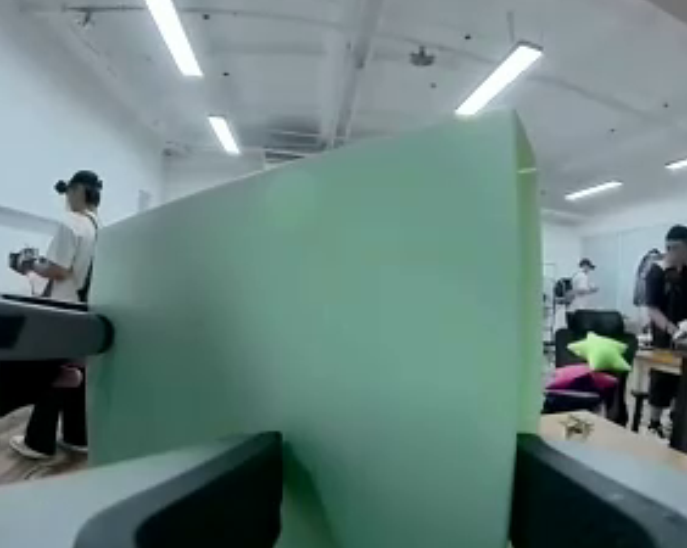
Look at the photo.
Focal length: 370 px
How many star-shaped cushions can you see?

Just one.

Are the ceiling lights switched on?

Yes, the ceiling lights are glowing bright white.

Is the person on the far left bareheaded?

No, they're wearing a cap.

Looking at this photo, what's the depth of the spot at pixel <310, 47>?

3.34 m

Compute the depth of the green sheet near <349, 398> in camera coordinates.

0.09 m

